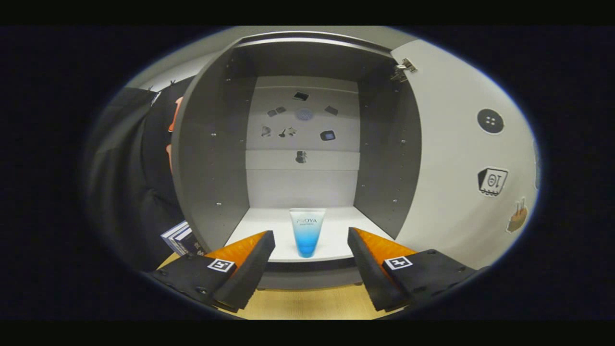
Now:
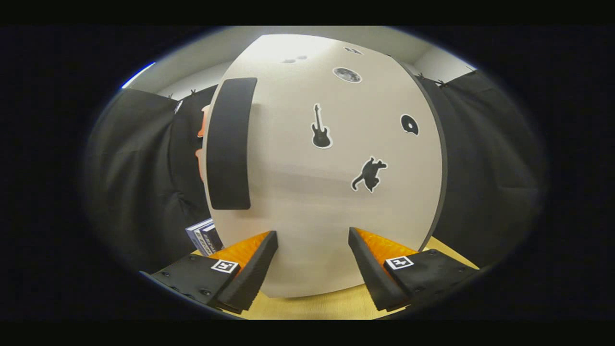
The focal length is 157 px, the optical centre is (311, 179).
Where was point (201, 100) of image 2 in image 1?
[177, 91]
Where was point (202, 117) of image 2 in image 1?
[175, 109]
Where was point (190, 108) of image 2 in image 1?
[166, 100]
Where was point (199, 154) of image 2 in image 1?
[169, 150]
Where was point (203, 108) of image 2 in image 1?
[177, 100]
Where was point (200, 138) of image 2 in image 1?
[170, 133]
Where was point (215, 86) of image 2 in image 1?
[193, 77]
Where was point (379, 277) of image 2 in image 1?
on the gripper
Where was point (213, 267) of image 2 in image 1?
on the gripper
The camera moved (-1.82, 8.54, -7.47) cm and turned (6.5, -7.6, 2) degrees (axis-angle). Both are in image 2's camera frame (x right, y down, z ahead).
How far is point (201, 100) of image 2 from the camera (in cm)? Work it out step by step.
In image 1: (177, 91)
Lens distortion: too large to triangulate
Depth ≈ 76.6 cm
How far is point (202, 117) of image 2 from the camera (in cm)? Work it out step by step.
In image 1: (175, 109)
Lens distortion: too large to triangulate
Depth ≈ 76.6 cm
